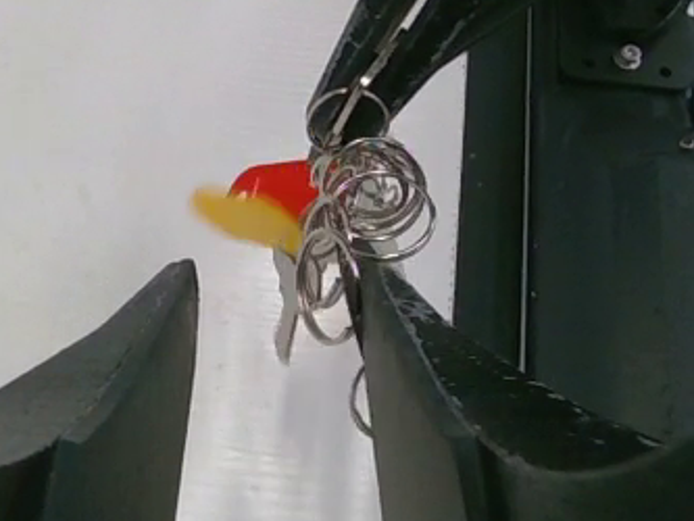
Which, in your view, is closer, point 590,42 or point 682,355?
point 682,355

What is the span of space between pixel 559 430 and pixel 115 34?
0.407m

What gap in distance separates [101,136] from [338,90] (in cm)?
26.8

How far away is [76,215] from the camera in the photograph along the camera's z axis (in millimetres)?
394

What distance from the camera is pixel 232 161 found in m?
0.410

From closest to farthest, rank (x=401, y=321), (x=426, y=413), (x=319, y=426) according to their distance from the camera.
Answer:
(x=426, y=413) < (x=401, y=321) < (x=319, y=426)

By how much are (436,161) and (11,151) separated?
0.713 feet

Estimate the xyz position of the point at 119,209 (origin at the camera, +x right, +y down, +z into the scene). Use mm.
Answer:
(-112, -25, 397)

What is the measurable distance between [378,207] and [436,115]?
9.98 inches

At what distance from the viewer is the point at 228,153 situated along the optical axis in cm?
41.1

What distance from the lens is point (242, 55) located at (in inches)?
16.97

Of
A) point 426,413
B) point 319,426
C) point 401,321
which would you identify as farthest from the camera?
point 319,426

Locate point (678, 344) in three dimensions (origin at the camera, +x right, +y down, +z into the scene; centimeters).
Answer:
(15.1, 3.8, 38.9)

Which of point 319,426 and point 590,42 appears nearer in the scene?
point 319,426

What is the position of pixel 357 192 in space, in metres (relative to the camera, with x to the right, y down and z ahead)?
(0.002, -0.015, 0.182)

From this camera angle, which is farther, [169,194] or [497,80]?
[497,80]

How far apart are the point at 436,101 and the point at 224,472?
0.214 m

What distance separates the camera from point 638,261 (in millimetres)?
402

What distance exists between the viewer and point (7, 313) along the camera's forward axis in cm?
37.6

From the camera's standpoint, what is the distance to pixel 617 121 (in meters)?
0.428

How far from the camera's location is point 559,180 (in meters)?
0.416

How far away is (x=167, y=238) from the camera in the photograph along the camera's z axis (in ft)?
1.291
